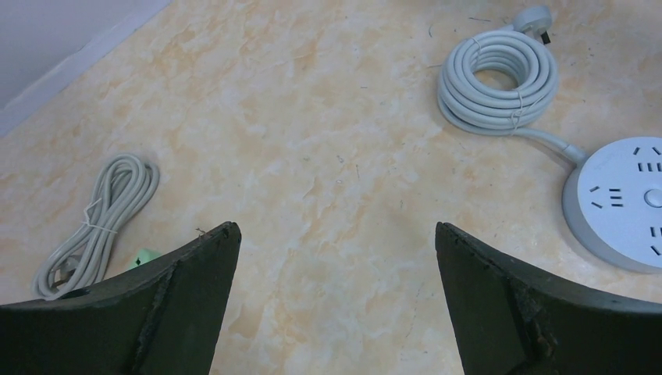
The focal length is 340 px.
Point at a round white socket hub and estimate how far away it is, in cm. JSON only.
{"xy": [612, 191], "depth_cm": 26.8}
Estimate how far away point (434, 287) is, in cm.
30.2
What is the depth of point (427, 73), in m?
0.37
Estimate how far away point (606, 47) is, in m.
0.34
